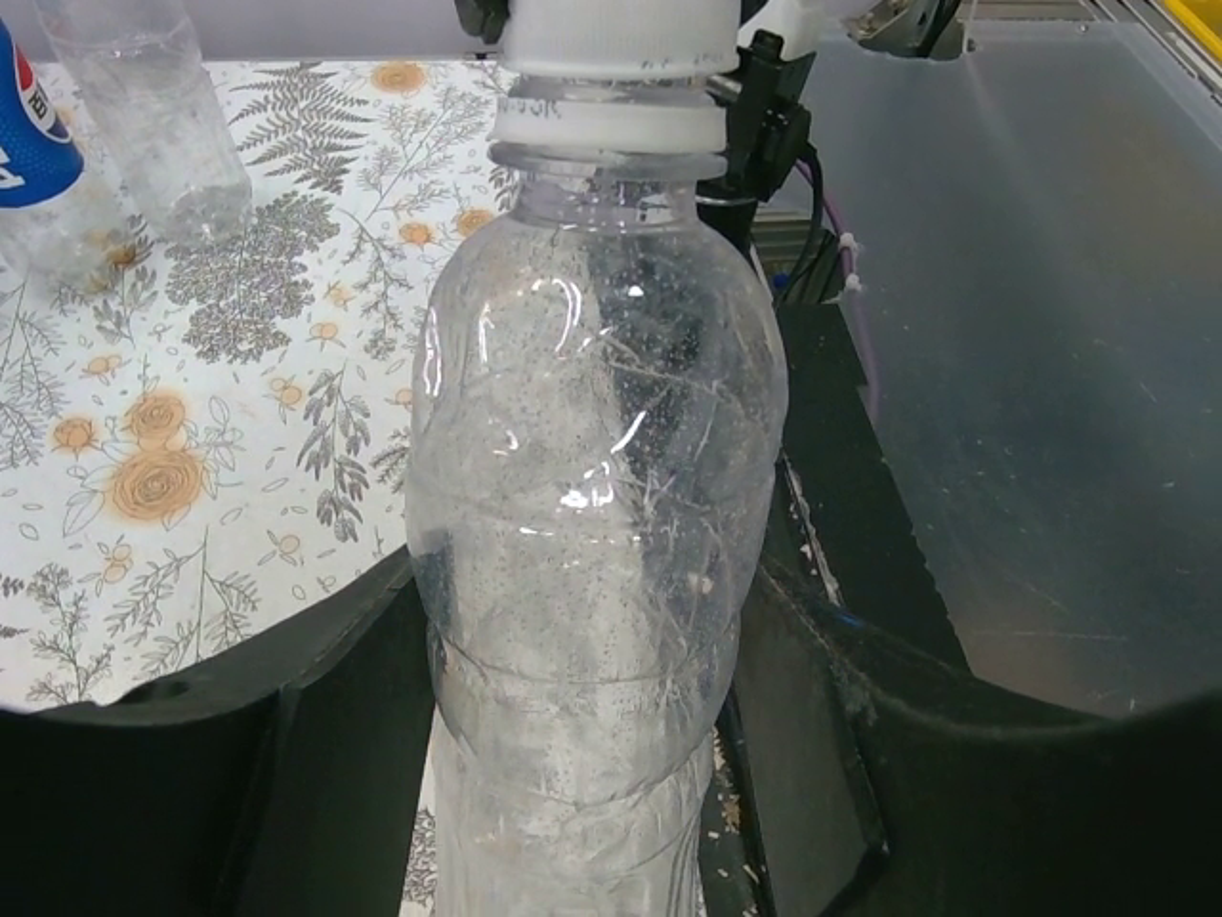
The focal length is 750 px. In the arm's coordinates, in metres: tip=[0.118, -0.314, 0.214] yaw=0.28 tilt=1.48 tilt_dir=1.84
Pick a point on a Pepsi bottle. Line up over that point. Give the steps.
Pepsi bottle: at (62, 220)
Where the gripper would land: (589, 556)
Offset right in the image ~ -0.271 m
Offset up in the image ~ 0.254 m
Image right, in the arm's axes = (cos(yaw), sin(yaw)) = (cos(0.28), sin(0.28)) = (0.961, 0.276)
Image up, in the arm's axes = (-sin(yaw), cos(yaw)) = (-0.276, 0.961)
Move = offset right * image right + offset up * image up = -0.271 * (0.961, 0.276) + 0.254 * (-0.276, 0.961) = (-0.331, 0.169) m
Goal = tip + move = (0.118, -0.314) + (-0.331, 0.169) = (-0.213, -0.145) m
Distance to move = sqrt((-0.331)**2 + 0.169**2) = 0.372 m
Lined up already (within 0.02 m)? 0.372 >= 0.02, so no
